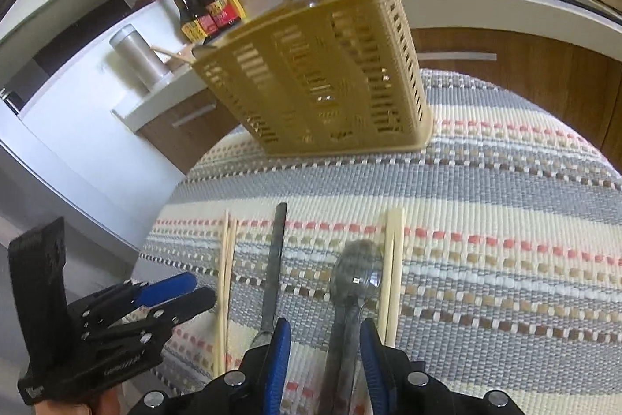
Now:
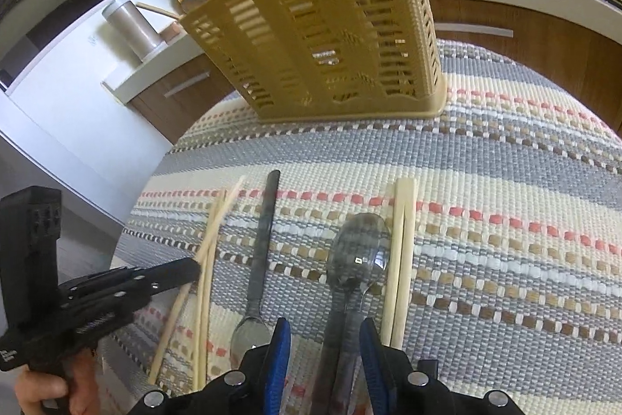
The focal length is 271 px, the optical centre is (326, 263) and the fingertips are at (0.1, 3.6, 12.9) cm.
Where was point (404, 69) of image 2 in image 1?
[392, 109]
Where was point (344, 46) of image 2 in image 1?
[339, 91]
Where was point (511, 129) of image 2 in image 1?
[490, 155]
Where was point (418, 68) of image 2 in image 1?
[403, 108]
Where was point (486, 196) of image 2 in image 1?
[465, 219]
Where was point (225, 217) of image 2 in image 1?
[239, 244]
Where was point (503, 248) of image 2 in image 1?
[480, 263]
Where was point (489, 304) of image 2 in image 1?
[468, 312]
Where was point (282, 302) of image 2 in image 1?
[293, 317]
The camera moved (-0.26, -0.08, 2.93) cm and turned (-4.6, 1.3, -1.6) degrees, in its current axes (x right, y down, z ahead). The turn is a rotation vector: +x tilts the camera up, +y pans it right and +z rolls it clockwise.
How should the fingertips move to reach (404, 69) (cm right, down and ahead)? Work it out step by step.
Same point in image 1: (392, 109)
Lens distortion: too large to triangulate
Estimated depth ≈ 14.1 cm
Right of the camera ≈ 5.2 cm
Down from the camera ≈ -12.9 cm
From the fingertips = (right, down, depth) − fingertips = (5.2, -12.9, 14.1) − (0.1, 3.6, 12.9) = (5.1, -16.5, 1.2) cm
Between the fingers? no
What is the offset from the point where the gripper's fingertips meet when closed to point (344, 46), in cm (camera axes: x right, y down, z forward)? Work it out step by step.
Same point in image 1: (339, 91)
Lens distortion: too large to triangulate
Estimated depth ≈ 13.5 cm
Right of the camera ≈ 1.2 cm
Down from the camera ≈ -14.2 cm
From the fingertips = (right, down, depth) − fingertips = (1.2, -14.2, 13.5) − (0.1, 3.6, 12.9) = (1.1, -17.8, 0.6) cm
Between the fingers? no
